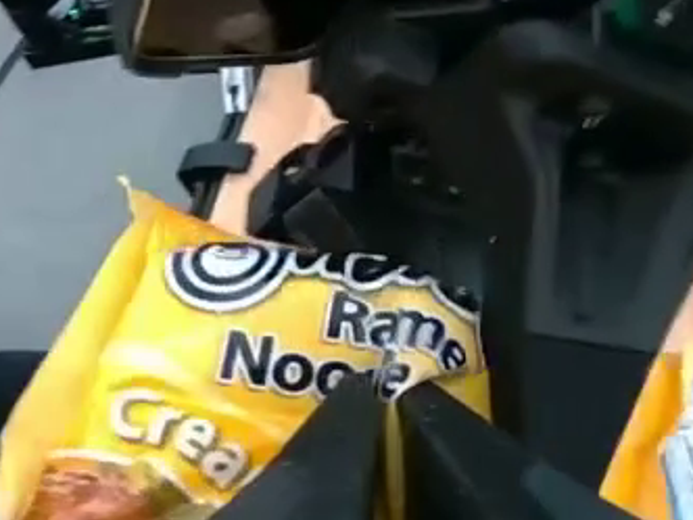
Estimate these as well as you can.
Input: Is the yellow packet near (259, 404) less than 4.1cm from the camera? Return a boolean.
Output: False
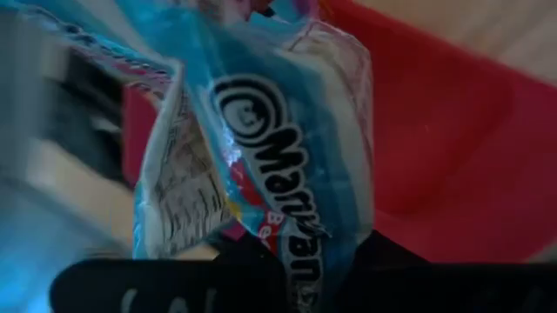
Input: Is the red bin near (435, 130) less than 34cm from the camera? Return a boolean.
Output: True
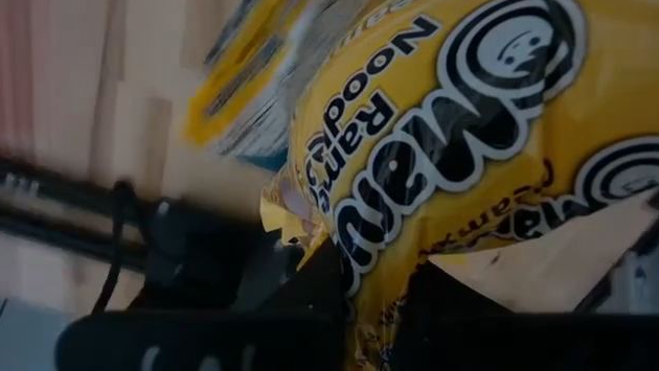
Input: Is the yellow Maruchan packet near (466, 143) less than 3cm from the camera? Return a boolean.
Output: False
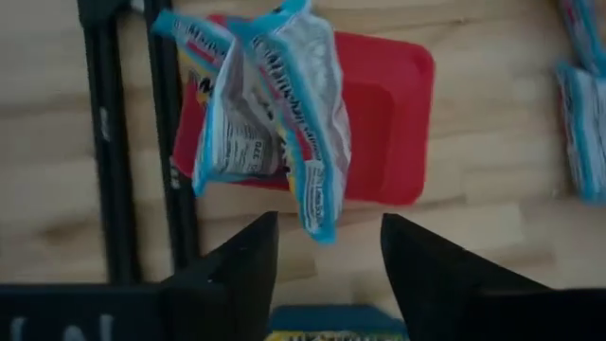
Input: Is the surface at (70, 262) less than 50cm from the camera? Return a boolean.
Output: True
